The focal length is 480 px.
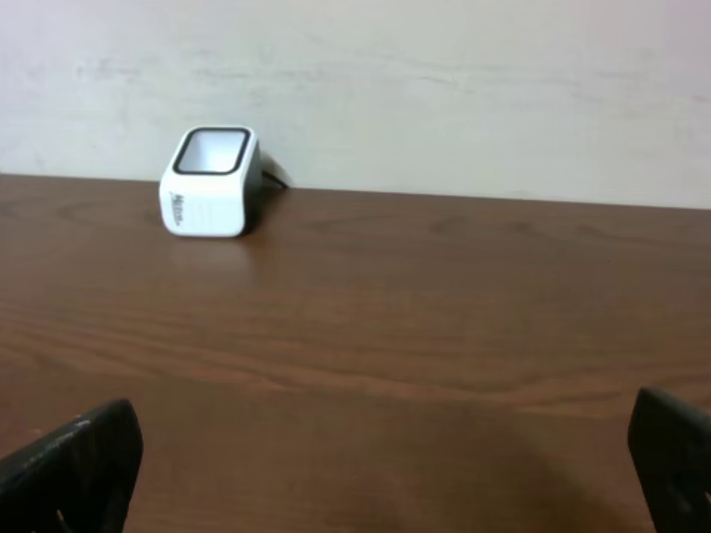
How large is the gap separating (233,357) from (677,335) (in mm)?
338

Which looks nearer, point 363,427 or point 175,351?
point 363,427

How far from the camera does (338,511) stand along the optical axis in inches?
9.85

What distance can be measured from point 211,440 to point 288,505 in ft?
0.222

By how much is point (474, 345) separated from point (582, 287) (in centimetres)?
13.4

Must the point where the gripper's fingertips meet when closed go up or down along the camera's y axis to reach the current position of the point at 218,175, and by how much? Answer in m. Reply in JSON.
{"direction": "up", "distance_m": 0.126}

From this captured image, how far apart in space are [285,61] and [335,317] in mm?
321

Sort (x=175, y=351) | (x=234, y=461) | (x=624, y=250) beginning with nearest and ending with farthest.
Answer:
(x=234, y=461) → (x=175, y=351) → (x=624, y=250)

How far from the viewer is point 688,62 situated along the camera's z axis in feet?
1.571

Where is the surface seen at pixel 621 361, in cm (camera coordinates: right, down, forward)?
(19.1, 6.9, 33.6)

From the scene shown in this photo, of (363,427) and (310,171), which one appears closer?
(363,427)

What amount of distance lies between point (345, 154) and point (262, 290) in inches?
9.48

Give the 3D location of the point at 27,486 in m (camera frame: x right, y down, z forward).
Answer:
(-0.045, 0.030, 0.068)

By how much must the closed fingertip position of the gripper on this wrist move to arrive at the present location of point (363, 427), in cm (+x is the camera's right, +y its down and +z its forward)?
(0.1, 6.5, 20.2)

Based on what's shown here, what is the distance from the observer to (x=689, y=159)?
0.528m

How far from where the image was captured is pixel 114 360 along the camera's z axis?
0.356 m

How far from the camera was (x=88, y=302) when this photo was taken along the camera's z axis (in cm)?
41.9

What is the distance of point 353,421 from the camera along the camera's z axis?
300 millimetres

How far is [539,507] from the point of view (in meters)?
0.246

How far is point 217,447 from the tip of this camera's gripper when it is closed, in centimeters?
22.3

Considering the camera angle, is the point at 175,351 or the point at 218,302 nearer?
the point at 175,351

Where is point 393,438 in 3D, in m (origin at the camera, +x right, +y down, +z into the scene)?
(0.023, 0.104, 0.288)

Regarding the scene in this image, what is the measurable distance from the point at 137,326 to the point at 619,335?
1.243ft

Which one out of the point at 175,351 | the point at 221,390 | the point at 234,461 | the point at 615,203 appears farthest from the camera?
the point at 615,203

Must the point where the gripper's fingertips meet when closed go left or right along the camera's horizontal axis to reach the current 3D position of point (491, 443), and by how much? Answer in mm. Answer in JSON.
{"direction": "right", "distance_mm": 77}

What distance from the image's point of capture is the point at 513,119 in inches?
21.15

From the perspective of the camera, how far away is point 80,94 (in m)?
0.609
